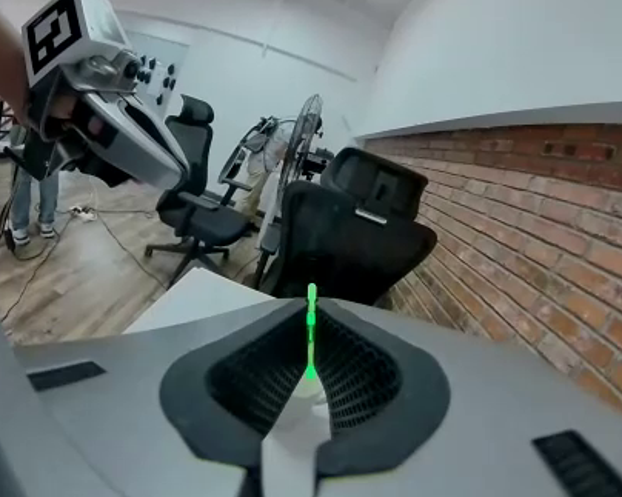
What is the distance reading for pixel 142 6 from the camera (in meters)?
1.775

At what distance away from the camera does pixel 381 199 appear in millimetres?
626

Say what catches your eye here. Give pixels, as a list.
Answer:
- thin green star stick [311, 326]

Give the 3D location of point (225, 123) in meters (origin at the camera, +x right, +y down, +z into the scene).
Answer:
(-1.107, -1.540, 2.566)

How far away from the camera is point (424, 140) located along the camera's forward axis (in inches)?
48.51

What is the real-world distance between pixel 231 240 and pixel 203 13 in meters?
3.196

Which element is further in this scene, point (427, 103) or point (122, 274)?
point (122, 274)

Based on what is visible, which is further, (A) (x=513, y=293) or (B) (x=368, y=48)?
(B) (x=368, y=48)

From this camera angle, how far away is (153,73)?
11.583 ft

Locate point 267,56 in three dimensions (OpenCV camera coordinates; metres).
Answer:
(-0.571, -2.372, 2.253)

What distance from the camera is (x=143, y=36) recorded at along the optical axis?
2.826m

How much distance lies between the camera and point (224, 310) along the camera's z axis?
18.87 inches

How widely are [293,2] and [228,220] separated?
297.1 centimetres

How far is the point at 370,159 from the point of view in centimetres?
62.6

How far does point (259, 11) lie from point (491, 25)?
297.1 centimetres

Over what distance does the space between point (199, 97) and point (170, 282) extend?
8.005 feet

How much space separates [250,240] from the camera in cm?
243.9

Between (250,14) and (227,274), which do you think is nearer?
(227,274)
